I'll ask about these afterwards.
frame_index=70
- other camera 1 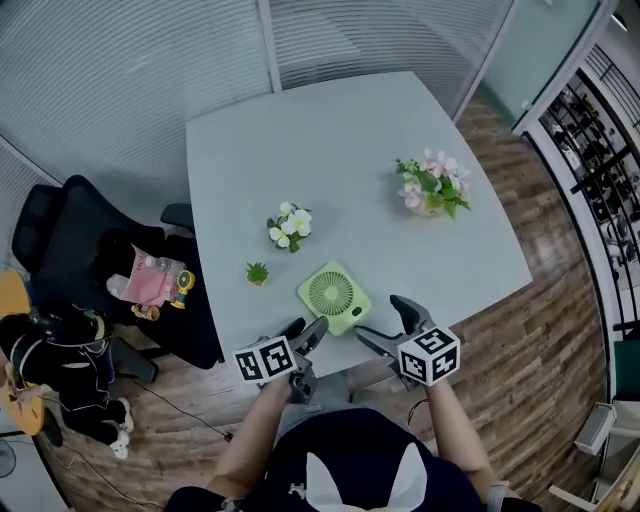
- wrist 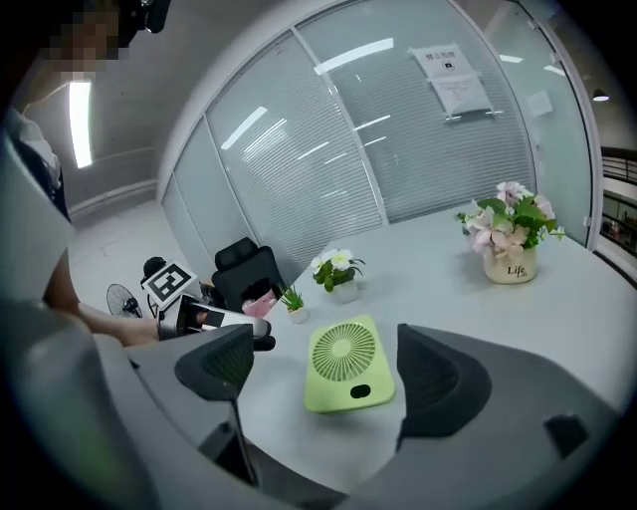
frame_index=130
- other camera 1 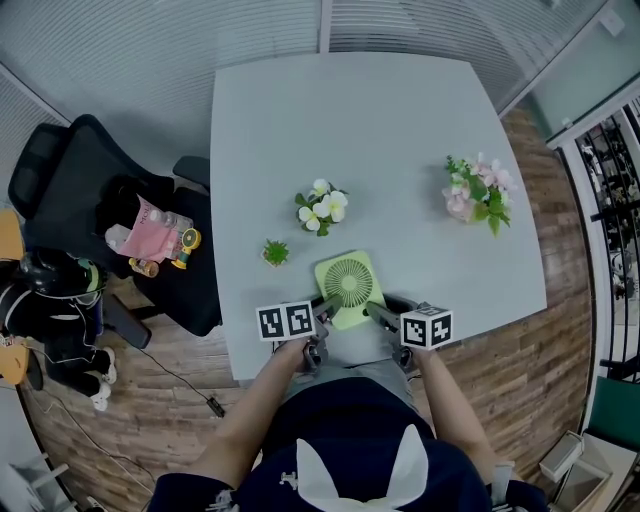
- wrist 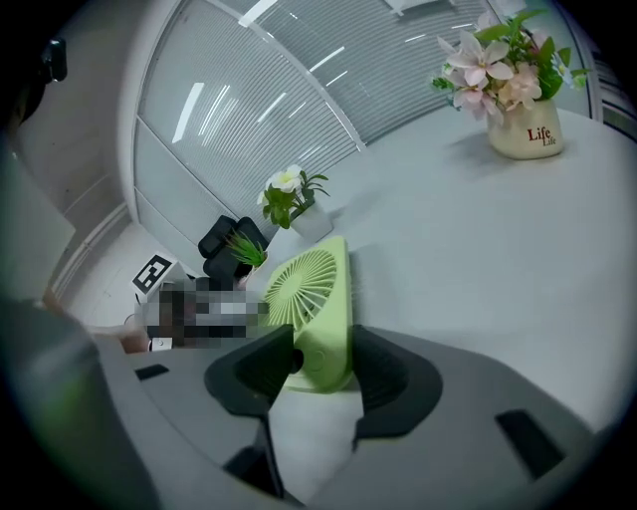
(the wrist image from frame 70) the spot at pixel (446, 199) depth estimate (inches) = 27.1
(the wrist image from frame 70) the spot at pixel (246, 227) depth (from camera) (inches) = 52.1
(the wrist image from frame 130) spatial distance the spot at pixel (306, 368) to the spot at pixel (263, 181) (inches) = 41.9
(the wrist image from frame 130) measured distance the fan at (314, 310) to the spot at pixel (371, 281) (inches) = 3.2
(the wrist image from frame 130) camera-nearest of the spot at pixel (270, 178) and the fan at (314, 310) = fan at (314, 310)
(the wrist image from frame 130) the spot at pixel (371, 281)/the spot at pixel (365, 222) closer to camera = spot at pixel (371, 281)
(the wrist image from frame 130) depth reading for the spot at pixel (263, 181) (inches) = 36.0
